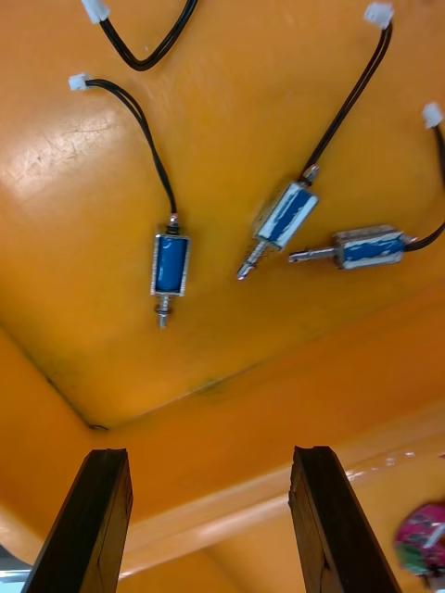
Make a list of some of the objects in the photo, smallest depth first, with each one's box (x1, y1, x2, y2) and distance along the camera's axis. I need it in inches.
1. blue solenoid: [237, 166, 319, 280], 6.4 in
2. blue solenoid: [151, 214, 191, 328], 6.4 in
3. blue solenoid: [288, 225, 413, 270], 6.6 in

